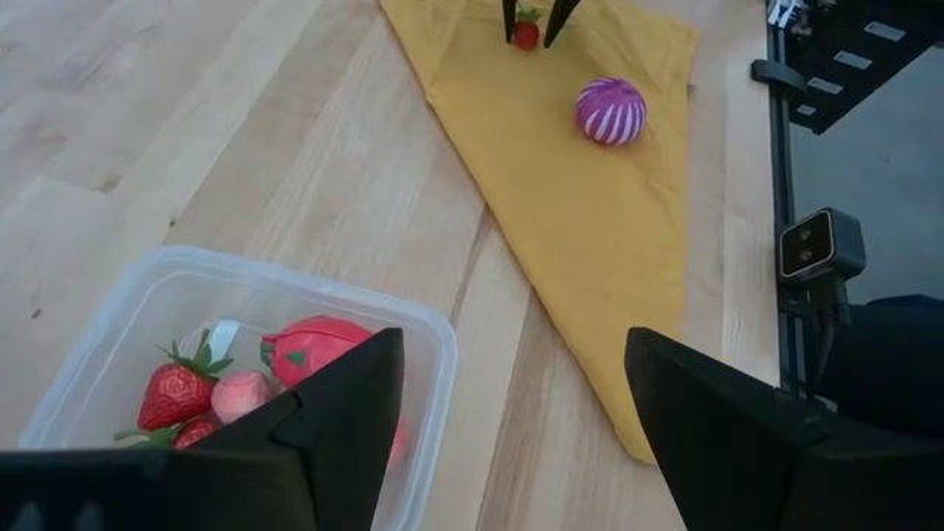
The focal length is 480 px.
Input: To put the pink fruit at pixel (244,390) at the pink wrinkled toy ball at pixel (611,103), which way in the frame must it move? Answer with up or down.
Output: up
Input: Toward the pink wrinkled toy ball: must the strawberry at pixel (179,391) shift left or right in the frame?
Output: right
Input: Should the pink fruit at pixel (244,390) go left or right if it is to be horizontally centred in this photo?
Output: right
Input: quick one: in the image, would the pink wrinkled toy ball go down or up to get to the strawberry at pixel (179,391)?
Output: down
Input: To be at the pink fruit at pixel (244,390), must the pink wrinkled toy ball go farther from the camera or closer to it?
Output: closer
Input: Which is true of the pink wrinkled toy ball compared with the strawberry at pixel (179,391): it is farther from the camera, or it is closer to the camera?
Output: farther
